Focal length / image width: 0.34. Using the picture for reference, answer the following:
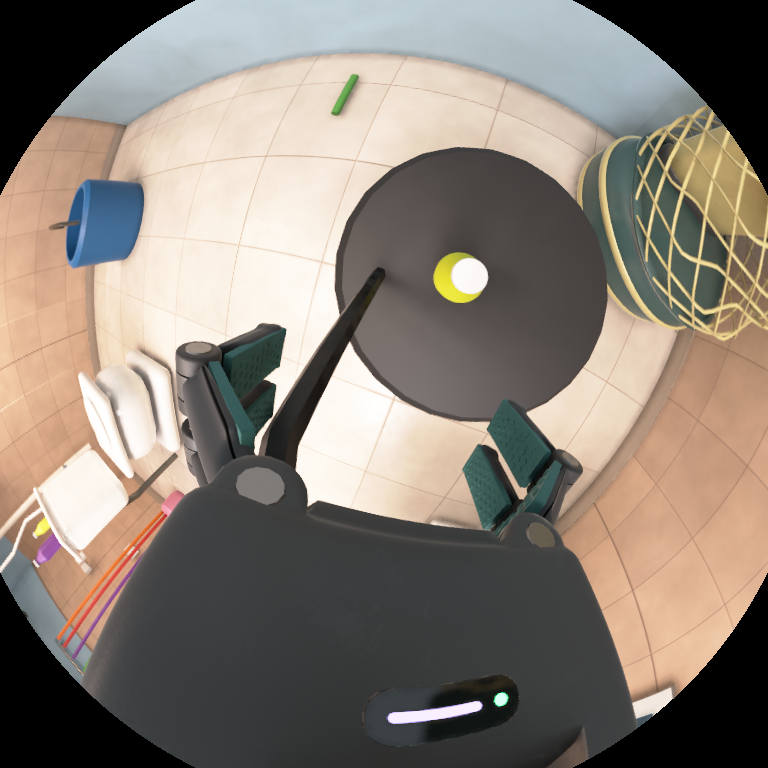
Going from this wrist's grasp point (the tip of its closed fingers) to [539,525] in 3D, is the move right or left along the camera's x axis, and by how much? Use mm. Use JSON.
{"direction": "right", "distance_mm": 34}

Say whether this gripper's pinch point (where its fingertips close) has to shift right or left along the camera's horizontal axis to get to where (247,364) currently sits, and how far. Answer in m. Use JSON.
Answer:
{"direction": "left", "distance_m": 0.049}

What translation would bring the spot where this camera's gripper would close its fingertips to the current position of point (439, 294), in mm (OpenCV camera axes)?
(77, -138, 213)

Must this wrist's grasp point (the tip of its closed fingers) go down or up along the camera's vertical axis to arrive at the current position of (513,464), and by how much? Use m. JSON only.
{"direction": "down", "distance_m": 0.023}

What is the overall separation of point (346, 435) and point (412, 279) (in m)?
0.632

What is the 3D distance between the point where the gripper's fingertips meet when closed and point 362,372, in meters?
0.635

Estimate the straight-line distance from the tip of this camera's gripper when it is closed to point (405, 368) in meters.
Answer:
0.268

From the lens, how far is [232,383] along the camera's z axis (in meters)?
0.076

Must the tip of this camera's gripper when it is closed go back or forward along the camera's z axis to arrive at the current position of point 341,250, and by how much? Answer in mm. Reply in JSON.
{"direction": "forward", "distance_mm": 218}

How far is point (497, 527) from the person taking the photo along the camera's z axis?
9.8 centimetres

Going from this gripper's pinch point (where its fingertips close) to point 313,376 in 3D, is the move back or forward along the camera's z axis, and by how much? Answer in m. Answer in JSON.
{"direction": "forward", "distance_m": 0.023}

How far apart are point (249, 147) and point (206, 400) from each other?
39.66 inches

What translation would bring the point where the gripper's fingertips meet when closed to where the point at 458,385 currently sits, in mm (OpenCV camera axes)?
(114, -10, 259)

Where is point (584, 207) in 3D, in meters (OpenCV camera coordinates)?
(0.521, -0.459, 0.411)

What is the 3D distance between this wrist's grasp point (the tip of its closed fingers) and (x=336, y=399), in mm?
699

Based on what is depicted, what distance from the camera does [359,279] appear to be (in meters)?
0.352

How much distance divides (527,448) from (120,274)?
178.1 centimetres

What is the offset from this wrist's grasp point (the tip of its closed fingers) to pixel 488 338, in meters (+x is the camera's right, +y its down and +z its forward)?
(0.152, -0.079, 0.223)

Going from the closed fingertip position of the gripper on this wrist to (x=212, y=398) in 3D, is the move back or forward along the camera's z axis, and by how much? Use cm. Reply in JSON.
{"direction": "back", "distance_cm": 7.7}

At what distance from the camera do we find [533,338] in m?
0.337
